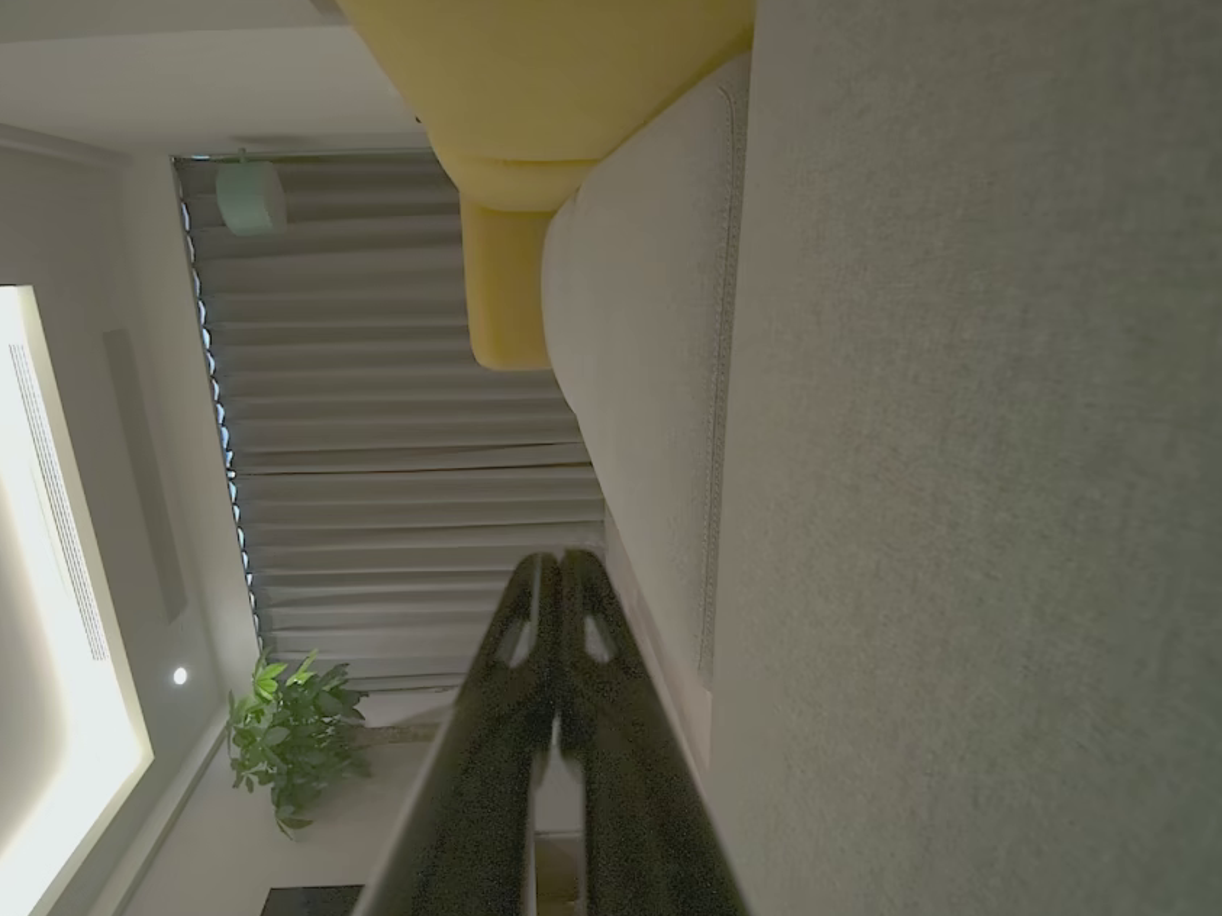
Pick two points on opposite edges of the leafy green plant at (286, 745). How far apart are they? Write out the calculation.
Real size ≈ 58.1 cm
Opposite edges: (230, 751), (354, 739)
Size in pixels = √((354 − 230)² + (751 − 739)²) = 125 px
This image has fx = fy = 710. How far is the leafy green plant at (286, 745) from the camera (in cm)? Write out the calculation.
Depth = focal length × real size / size in pixels = 710 × 58.1 / 125 = 330.0 cm
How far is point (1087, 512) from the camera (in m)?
0.139
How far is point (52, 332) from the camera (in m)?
2.897
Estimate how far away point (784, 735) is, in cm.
29.5
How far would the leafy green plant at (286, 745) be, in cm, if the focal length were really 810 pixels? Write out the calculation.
Depth = focal length × real size / size in pixels = 810 × 58.1 / 125 = 376.5 cm
